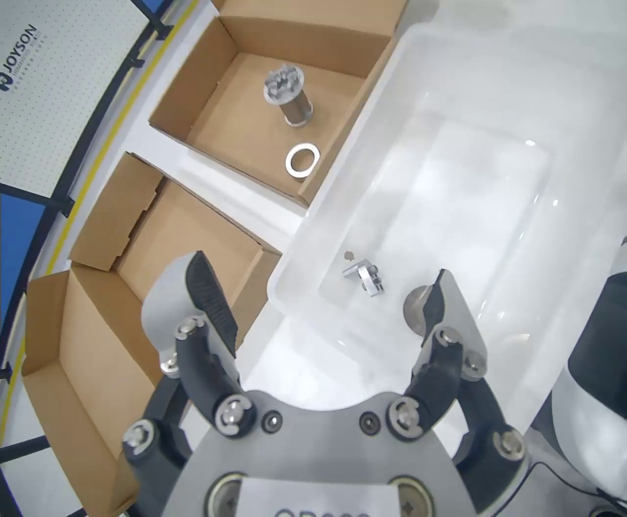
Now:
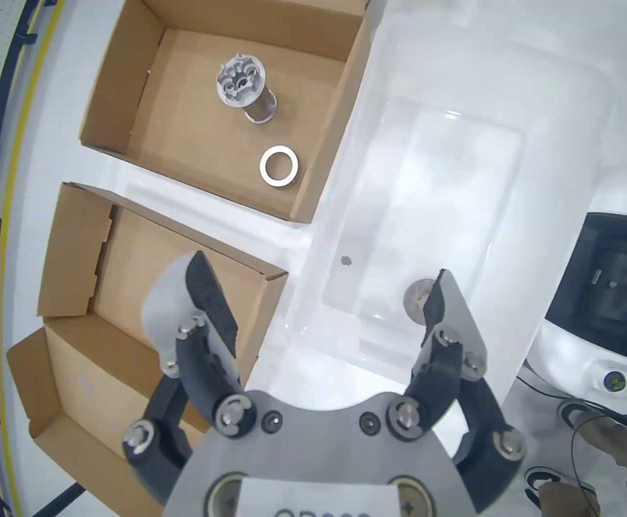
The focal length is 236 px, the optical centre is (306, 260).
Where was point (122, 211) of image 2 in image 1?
[168, 185]
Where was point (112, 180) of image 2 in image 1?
[167, 163]
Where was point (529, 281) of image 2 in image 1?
[555, 309]
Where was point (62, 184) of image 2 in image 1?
[125, 153]
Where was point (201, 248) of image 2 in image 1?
[220, 226]
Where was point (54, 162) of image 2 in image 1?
[127, 146]
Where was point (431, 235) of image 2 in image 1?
[442, 241]
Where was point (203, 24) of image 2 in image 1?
[267, 49]
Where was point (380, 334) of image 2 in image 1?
[373, 341]
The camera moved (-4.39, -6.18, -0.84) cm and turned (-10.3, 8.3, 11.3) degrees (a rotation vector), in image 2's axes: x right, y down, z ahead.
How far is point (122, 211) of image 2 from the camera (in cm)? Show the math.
In image 1: (168, 185)
Lens distortion: too large to triangulate
Depth by eye ≈ 33.7 cm
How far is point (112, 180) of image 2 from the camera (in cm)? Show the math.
In image 1: (167, 163)
Lens distortion: too large to triangulate
Depth by eye ≈ 34.4 cm
